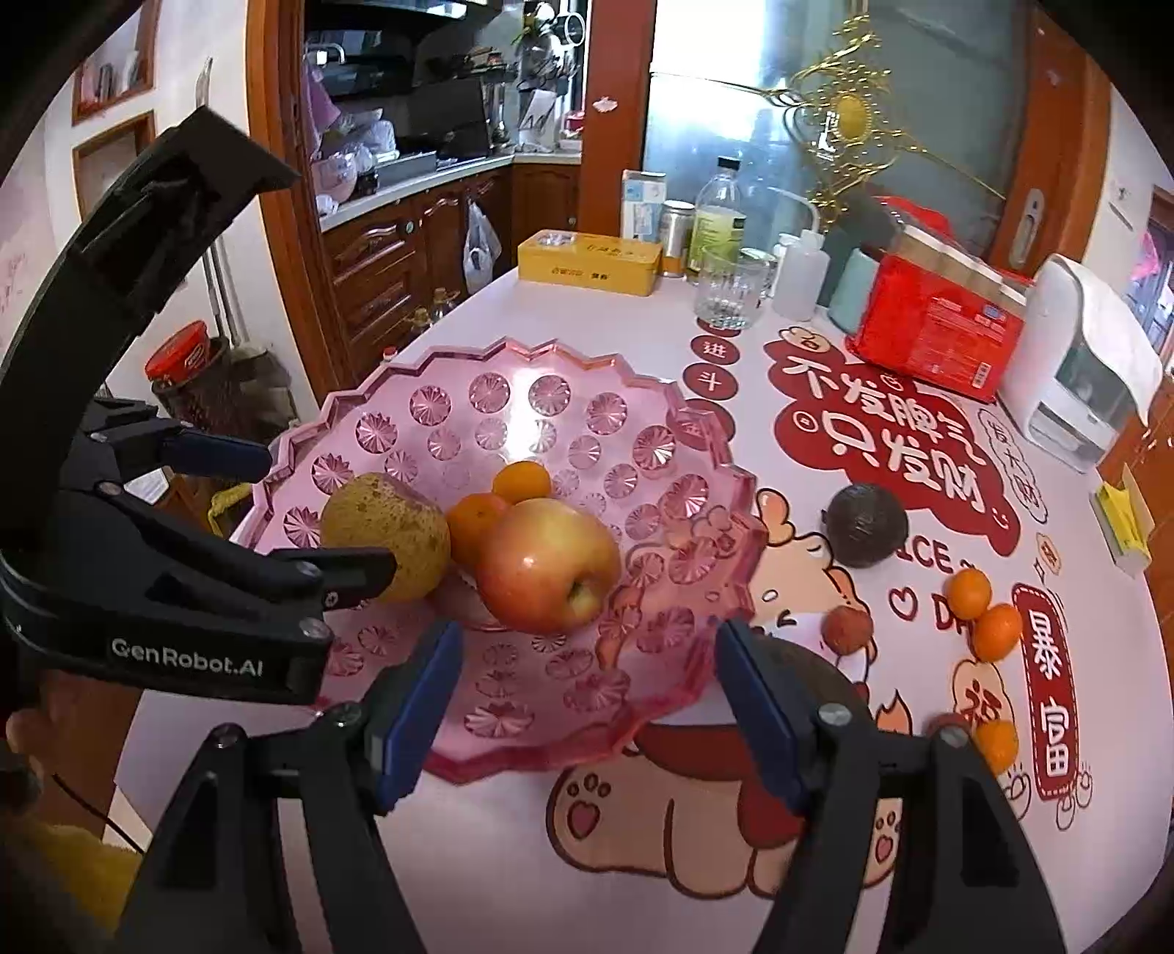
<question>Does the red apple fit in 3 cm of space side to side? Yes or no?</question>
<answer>No.</answer>
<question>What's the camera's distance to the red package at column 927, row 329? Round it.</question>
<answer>41 cm.</answer>
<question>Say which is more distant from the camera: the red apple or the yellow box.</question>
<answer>The yellow box.</answer>
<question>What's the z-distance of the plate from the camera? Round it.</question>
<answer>28 cm.</answer>
